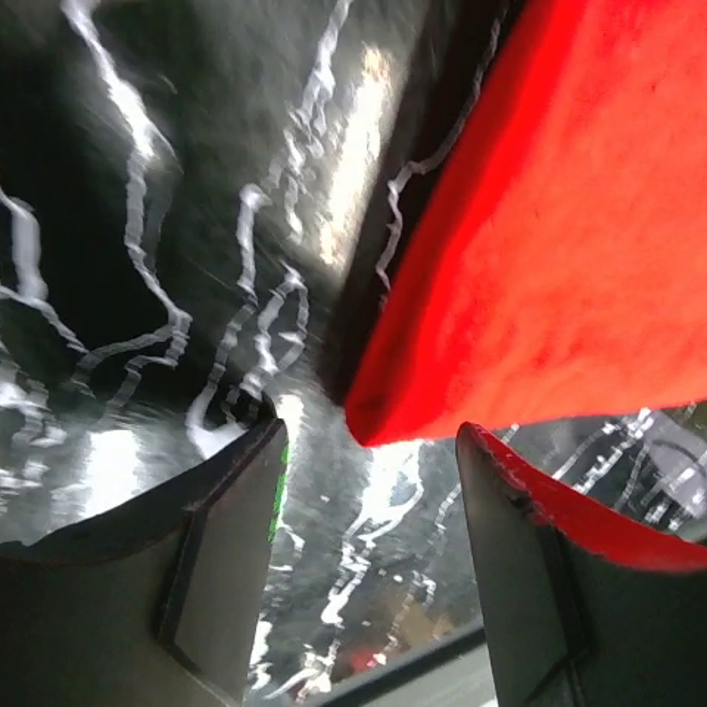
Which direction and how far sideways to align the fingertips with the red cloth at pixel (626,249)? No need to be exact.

I'd say 7 centimeters right.

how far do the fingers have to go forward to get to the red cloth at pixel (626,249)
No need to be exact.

I'd say 4 centimeters.

